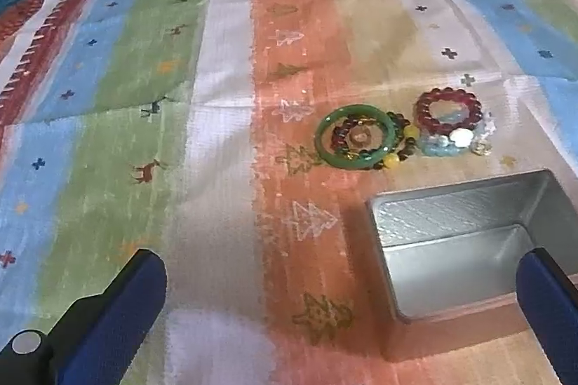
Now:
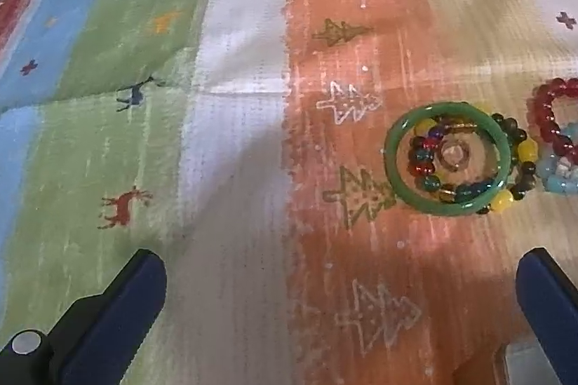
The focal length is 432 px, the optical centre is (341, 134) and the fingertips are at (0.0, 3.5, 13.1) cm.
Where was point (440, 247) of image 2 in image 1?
[349, 186]
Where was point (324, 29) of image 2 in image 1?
[277, 69]
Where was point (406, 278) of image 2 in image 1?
[327, 201]
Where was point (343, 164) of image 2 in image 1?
[288, 143]
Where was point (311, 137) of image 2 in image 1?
[268, 129]
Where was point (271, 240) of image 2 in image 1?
[243, 182]
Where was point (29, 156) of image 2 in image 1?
[74, 147]
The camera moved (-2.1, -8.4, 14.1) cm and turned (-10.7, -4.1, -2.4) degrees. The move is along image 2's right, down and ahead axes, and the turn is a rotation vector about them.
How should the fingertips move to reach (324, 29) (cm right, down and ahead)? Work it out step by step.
Match in image 1: (277, 69)
Lens distortion: small
Corrected for the turn = (277, 69) rotated by (10.7, 4.1, 2.4) degrees = (311, -18)
Parallax in y = -18 - 29 = -47 px
Pixels from centre = -18 - 134 = -152 px
Depth = (focal length * move down - pixels from centre * move ahead) / parallax = (432 * (-8.4) - (-152) * 14.1) / (-47) = (-3628.8 - (-2143.2)) / (-47) = -1485.6 / (-47) = 31.6 cm
Right of the camera = (x - centre x) * depth / focal length = (324 - 341) * 31.6 / 432 = -1.2 cm
Down from the camera = (y - centre y) * depth / focal length = (29 - 134) * 31.6 / 432 = -7.7 cm
Offset = (right, down, depth) - fingertips = (-1.2, -7.7, 31.6) - (0.0, 3.5, 13.1) = (-1.2, -11.2, 18.5) cm
Would the fingertips close on that exact spot? no
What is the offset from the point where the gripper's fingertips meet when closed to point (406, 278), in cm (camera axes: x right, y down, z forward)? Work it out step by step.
Match in image 1: (327, 201)
Lens distortion: small
Corrected for the turn = (327, 201) rotated by (10.7, 4.1, 2.4) degrees = (357, 120)
Parallax in y = 120 - 278 = -158 px
Pixels from centre = 120 - 134 = -14 px
Depth = (focal length * move down - pixels from centre * move ahead) / parallax = (432 * (-8.4) - (-14) * 14.1) / (-158) = (-3628.8 - (-197.4)) / (-158) = -3431.4 / (-158) = 21.7 cm
Right of the camera ~ 3.4 cm
Down from the camera ~ 7.6 cm
Offset = (right, down, depth) - fingertips = (3.4, 7.6, 21.7) - (0.0, 3.5, 13.1) = (3.4, 4.1, 8.6) cm
Would the fingertips close on that exact spot? no
